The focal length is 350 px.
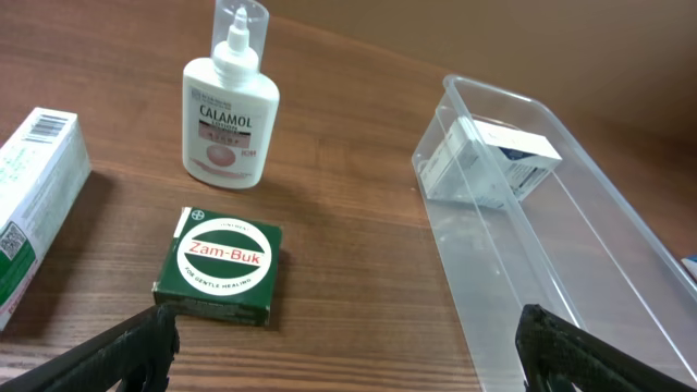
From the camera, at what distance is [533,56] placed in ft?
2.086

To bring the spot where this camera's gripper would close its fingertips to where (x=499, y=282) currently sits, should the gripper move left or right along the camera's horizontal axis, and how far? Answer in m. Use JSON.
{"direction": "right", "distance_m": 0.101}

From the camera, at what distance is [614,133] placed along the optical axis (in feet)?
2.315

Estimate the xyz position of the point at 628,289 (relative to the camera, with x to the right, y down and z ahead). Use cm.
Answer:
(22.3, 7.4, 27.9)

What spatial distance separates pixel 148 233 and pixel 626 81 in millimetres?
854

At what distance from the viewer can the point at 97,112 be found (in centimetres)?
29.6

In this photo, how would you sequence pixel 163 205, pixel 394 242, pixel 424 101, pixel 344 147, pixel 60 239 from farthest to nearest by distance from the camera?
pixel 424 101, pixel 344 147, pixel 394 242, pixel 163 205, pixel 60 239

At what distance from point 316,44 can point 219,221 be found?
380 millimetres

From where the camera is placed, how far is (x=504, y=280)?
23.0cm

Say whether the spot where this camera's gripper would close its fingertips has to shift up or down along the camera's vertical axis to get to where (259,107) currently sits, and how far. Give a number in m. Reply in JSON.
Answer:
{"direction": "up", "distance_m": 0.092}

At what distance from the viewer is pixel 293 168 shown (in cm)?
32.9

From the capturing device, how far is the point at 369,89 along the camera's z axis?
1.581 feet

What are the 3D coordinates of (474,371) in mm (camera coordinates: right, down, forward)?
(90, 126, 252)

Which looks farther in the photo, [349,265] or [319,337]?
[349,265]

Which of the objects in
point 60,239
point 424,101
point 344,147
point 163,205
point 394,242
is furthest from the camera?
point 424,101

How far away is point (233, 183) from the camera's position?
0.282 meters

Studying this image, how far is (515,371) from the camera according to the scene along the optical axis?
0.709 feet

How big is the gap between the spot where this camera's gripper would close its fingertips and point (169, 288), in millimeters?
142

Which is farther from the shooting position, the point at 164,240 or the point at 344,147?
the point at 344,147

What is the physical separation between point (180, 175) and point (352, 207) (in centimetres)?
14.5

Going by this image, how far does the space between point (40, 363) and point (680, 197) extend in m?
0.837

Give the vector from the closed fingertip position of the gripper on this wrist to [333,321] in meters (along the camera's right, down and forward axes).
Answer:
(-0.010, 0.052, 0.146)

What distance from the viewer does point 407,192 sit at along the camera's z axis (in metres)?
0.362

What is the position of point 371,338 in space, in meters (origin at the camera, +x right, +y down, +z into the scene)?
(0.015, 0.097, 0.243)

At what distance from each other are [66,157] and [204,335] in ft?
0.455

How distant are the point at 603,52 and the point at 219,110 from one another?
718 millimetres

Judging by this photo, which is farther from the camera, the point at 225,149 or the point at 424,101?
the point at 424,101
